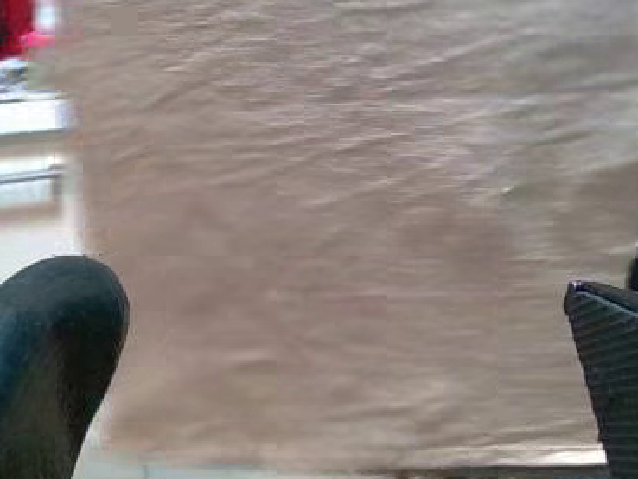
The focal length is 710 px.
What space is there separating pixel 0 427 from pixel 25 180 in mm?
809

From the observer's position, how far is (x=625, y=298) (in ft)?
0.308

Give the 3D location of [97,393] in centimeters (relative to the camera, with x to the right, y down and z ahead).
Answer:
(-2.9, 2.1, 9.3)

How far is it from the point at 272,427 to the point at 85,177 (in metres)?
0.168

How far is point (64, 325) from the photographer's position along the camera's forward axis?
79 millimetres

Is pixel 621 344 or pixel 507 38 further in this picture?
pixel 507 38

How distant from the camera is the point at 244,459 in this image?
1.273ft

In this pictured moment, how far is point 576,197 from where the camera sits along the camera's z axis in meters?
0.352

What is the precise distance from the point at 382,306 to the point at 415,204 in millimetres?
58

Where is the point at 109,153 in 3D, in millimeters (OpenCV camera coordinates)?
(-96, -39, 318)

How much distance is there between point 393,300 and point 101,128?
6.53 inches

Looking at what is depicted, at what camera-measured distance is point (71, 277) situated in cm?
8.8

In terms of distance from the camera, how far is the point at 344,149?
32.8 cm

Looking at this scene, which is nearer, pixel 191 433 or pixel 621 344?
pixel 621 344

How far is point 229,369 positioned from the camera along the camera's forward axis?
0.369 meters

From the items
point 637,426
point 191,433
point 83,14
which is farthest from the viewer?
point 191,433

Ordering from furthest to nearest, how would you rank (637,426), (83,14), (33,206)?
(33,206) → (83,14) → (637,426)

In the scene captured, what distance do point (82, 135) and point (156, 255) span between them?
0.066 m

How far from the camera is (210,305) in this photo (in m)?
0.353

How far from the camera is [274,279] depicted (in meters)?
0.350

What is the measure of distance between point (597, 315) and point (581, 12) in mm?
260

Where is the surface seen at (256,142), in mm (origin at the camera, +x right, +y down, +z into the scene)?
(-29, -44, 322)
